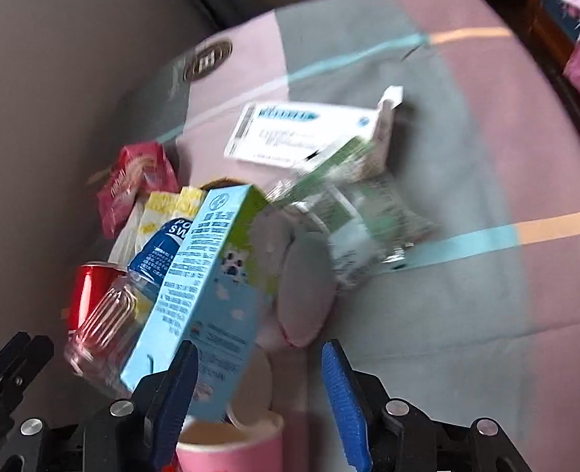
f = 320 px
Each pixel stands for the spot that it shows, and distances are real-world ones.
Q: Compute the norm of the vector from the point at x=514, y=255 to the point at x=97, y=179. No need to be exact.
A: roughly 49cm
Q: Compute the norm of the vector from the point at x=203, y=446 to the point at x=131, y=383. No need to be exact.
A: roughly 5cm
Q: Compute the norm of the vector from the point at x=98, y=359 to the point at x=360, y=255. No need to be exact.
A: roughly 16cm
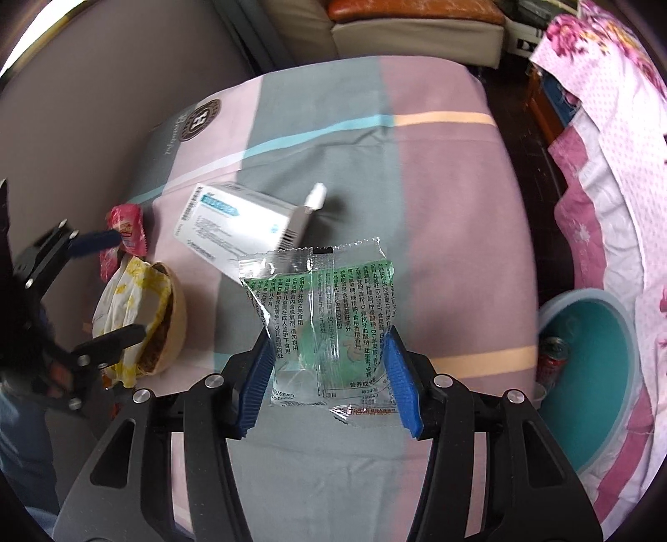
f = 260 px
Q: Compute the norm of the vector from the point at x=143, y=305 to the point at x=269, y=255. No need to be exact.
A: roughly 17cm
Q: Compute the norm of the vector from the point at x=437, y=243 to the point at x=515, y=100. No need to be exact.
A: roughly 113cm
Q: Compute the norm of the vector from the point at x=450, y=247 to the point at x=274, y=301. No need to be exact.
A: roughly 12cm
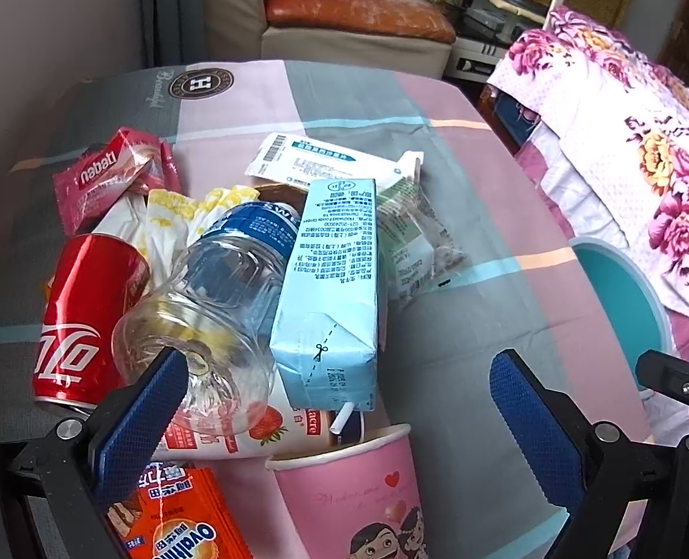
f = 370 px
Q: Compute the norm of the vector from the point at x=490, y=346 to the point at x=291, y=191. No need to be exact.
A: roughly 19cm
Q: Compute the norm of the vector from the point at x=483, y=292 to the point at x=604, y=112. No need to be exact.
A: roughly 55cm
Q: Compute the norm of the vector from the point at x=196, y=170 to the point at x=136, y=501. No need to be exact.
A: roughly 27cm
